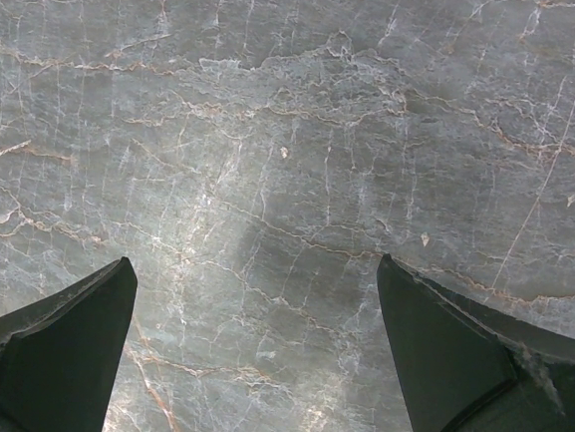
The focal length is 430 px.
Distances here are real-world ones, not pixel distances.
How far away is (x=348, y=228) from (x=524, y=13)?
0.111 meters

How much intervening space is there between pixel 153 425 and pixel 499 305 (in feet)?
0.587

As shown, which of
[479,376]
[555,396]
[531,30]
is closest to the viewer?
[555,396]

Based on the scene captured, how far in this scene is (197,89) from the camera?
0.204m

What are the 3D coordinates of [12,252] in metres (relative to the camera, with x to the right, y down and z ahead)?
(-0.154, 0.021, 0.230)

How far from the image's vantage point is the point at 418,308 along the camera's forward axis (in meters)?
0.115

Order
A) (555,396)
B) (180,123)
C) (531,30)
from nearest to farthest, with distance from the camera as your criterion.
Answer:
(555,396) → (531,30) → (180,123)

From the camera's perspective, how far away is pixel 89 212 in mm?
219

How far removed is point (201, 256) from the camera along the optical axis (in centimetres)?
21.0

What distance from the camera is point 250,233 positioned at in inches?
8.04

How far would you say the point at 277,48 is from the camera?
19.6 centimetres

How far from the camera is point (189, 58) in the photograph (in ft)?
0.668

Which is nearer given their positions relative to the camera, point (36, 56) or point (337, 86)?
point (337, 86)

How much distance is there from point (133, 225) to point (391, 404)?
15.0cm

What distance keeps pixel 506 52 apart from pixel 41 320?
0.189 m

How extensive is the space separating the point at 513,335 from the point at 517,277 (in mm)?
113

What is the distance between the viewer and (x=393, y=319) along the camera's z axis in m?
0.136

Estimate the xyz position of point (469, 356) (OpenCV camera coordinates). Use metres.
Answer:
(0.036, 0.028, 0.088)

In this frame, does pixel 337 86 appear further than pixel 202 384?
No

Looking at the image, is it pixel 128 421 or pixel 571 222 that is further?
pixel 128 421

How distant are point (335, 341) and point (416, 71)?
0.124m

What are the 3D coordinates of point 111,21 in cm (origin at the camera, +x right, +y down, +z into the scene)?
(-8.8, -9.7, 21.0)

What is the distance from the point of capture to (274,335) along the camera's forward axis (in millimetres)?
205
